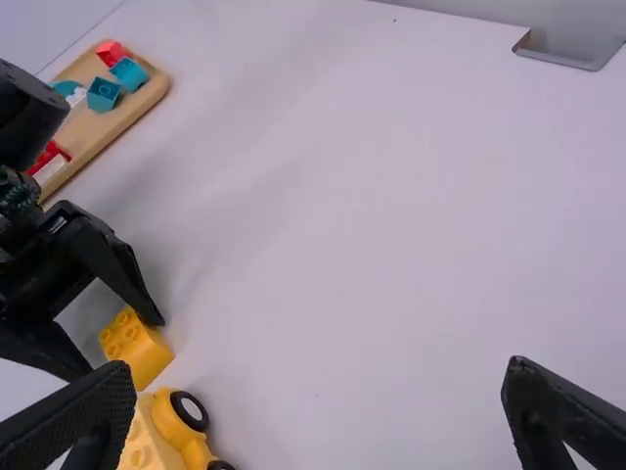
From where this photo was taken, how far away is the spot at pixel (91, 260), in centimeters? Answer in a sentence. The spot at pixel (91, 260) has a depth from the camera of 24.8 centimeters.
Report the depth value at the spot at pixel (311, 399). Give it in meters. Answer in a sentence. In camera coordinates, the spot at pixel (311, 399) has a depth of 0.214 meters.
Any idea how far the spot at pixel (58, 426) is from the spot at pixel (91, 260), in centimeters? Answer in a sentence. The distance separating the spot at pixel (58, 426) and the spot at pixel (91, 260) is roughly 20.6 centimeters.
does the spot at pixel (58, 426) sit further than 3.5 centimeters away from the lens yes
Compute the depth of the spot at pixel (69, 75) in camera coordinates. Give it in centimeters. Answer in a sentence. The camera is separated from the spot at pixel (69, 75) by 58.9 centimeters.
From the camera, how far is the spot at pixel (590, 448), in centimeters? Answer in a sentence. The spot at pixel (590, 448) sits 6.5 centimeters from the camera.
